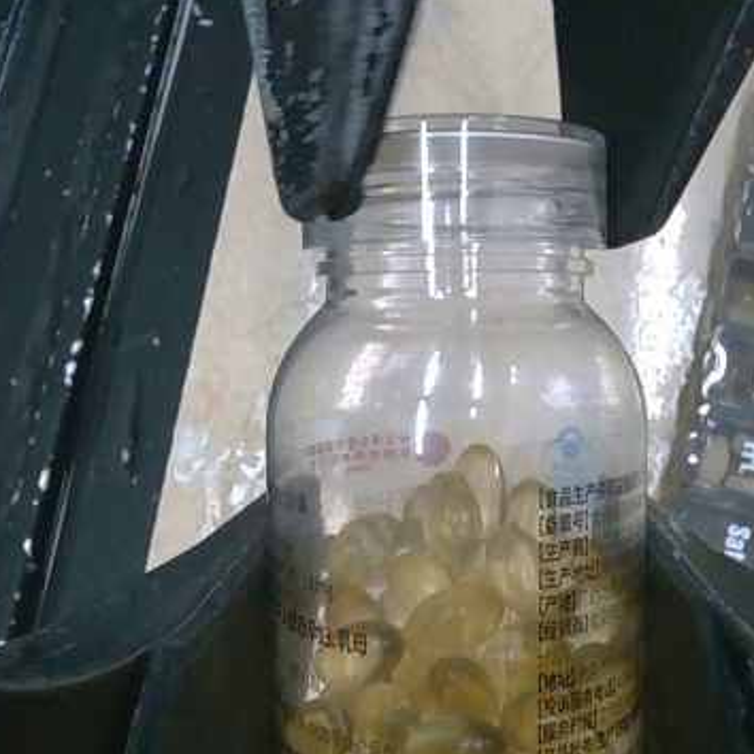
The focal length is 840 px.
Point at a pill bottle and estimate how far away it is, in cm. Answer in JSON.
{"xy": [459, 407], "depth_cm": 9.8}
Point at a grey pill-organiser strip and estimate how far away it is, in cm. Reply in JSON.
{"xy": [746, 459], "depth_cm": 27.0}
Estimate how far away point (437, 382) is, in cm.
9.8
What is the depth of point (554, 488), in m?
0.099
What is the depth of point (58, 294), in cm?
31.3
